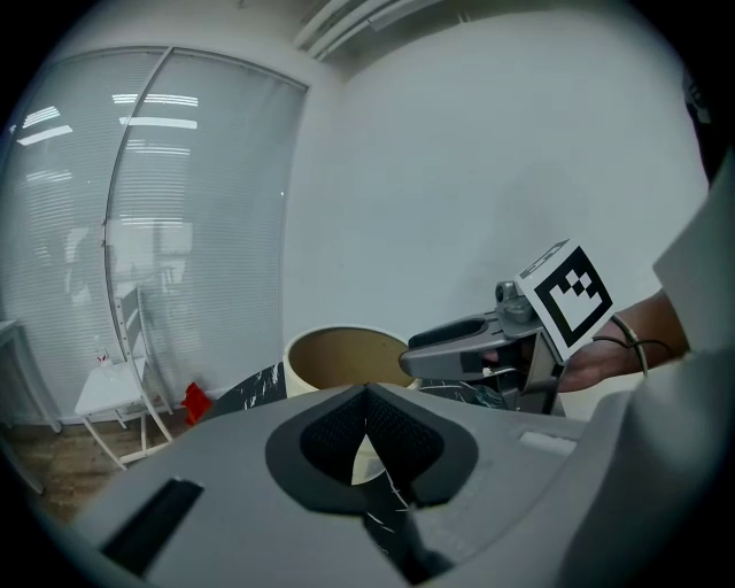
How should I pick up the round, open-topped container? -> Grip its rim or sides gently.
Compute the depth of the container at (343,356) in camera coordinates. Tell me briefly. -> 30.9 cm or so.
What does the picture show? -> A fisheye view over a gripper shows a round open container, a second hand-held gripper with a black-and-white marker cube, and a white chair near blind-covered windows.
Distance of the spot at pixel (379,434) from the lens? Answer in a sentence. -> The spot at pixel (379,434) sits about 8.7 cm away.
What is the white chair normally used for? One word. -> Sitting
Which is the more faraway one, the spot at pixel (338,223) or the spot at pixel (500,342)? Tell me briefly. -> The spot at pixel (338,223), I'd say.
